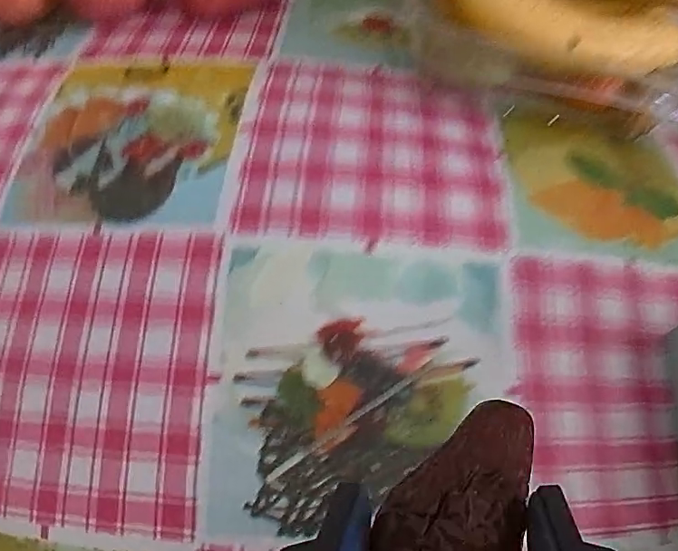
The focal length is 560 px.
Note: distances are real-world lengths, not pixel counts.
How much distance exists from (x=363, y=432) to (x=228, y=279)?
0.081 meters

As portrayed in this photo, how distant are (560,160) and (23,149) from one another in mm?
279

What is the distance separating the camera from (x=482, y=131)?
0.275m

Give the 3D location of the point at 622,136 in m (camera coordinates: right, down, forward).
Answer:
(0.159, -0.085, 0.285)

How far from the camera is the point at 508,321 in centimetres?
22.1

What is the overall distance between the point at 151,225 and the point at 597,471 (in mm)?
212

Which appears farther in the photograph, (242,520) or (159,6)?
(159,6)

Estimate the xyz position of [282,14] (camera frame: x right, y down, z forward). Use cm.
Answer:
(-4.1, -16.5, 32.4)

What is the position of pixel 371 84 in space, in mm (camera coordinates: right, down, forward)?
(14, -104, 291)

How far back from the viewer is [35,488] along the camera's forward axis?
0.178 meters

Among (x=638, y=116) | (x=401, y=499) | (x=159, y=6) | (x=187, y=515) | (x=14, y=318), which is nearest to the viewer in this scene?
(x=401, y=499)

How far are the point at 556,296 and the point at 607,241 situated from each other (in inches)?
1.73

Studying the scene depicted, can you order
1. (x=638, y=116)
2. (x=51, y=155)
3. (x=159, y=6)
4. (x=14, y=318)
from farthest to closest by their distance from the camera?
(x=159, y=6) > (x=638, y=116) > (x=51, y=155) > (x=14, y=318)

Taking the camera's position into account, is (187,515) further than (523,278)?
No

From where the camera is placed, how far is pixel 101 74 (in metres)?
0.283

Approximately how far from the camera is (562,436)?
0.654 ft

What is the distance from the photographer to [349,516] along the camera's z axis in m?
0.097

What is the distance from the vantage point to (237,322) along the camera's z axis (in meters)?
0.215

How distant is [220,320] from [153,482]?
0.220ft

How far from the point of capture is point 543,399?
20.7 cm

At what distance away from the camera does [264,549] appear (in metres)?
0.174

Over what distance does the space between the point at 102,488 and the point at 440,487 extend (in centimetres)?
13.5

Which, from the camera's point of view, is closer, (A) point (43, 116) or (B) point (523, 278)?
(B) point (523, 278)
